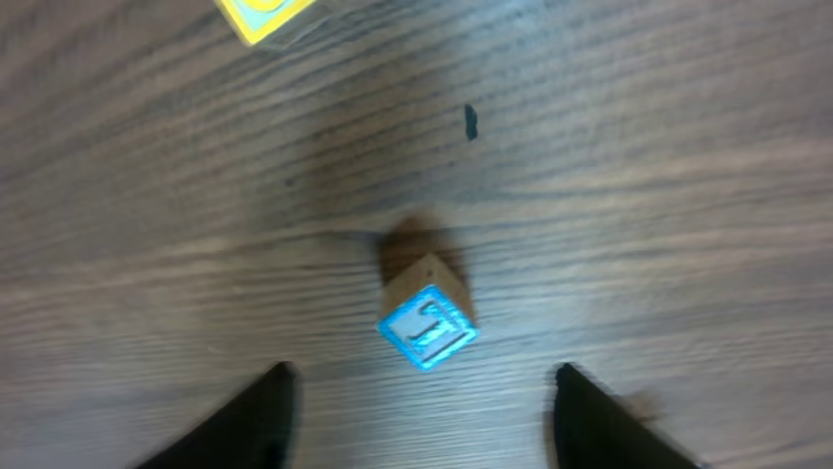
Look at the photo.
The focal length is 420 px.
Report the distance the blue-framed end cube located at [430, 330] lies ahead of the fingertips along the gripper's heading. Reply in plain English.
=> The gripper's remaining advance to be level with the blue-framed end cube located at [430, 330] is 60mm.
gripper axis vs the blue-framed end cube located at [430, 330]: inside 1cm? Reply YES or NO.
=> NO
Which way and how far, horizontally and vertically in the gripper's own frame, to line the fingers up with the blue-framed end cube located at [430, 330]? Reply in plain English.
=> The alignment correction needed for the blue-framed end cube located at [430, 330] in the gripper's frame is 5mm to the right and 33mm down.
